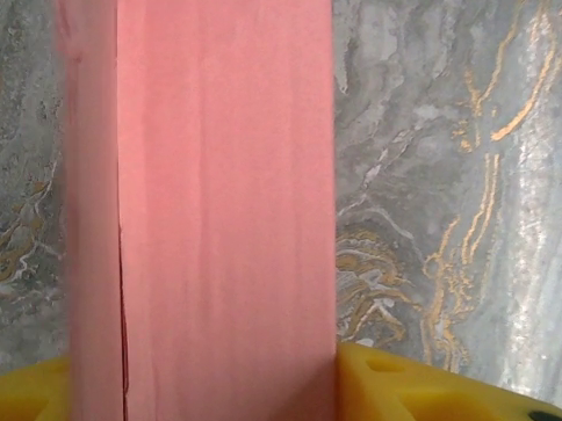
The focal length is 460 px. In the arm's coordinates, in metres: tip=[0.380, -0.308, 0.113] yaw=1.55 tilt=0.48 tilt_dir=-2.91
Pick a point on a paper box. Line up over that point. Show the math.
Paper box: at (223, 212)
Going straight down, the gripper lands at: (223, 371)
Offset right in the picture: about 0.002 m
Offset up in the picture: about 0.033 m
Picture right, in the arm's axes = (cos(yaw), sin(yaw)) = (cos(1.55), sin(1.55)) = (0.021, 1.000)
Picture up, in the arm's axes = (-sin(yaw), cos(yaw)) = (-1.000, 0.021)
Move = offset right * picture right + offset up * picture up = 0.002 * (0.021, 1.000) + 0.033 * (-1.000, 0.021) = (-0.033, 0.003) m
New position = tip + move = (0.380, -0.308) + (-0.033, 0.003) = (0.347, -0.305) m
Distance to move = sqrt((-0.033)^2 + 0.003^2) = 0.033 m
Lined up before moving (within 0.02 m)? 0.033 >= 0.02, so no
